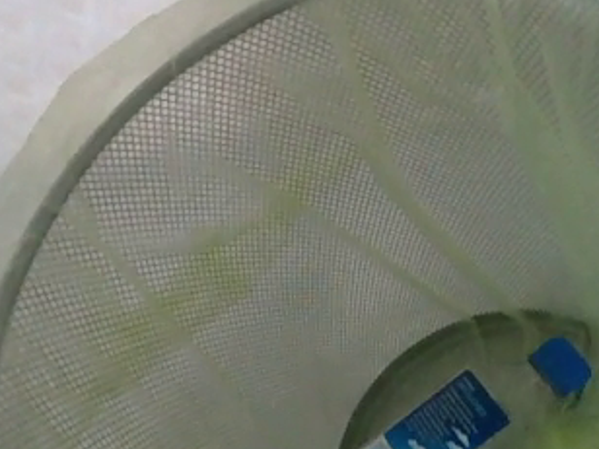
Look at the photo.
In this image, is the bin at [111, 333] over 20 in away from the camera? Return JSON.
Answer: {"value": false}
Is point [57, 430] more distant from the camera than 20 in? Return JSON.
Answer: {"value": false}
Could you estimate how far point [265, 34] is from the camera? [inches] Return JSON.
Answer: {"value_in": 12.4}
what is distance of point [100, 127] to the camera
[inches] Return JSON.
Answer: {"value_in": 12.4}
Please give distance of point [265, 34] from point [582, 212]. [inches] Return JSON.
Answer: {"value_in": 6.4}
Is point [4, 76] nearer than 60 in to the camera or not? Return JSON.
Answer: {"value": true}
